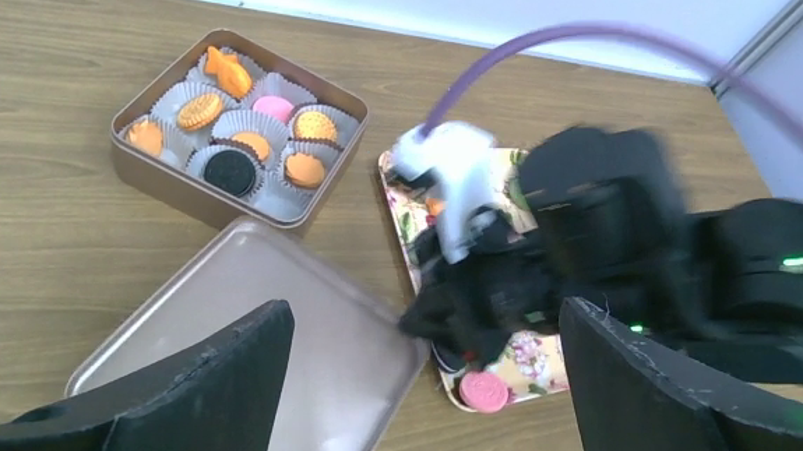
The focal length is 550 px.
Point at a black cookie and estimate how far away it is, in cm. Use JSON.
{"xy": [228, 172], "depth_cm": 51.2}
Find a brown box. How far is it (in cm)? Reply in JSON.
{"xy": [166, 183], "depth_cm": 47.5}
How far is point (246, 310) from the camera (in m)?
0.45
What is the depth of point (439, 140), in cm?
31.6
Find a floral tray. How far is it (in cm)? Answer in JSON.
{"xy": [529, 365], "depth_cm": 54.8}
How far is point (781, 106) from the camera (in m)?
0.92
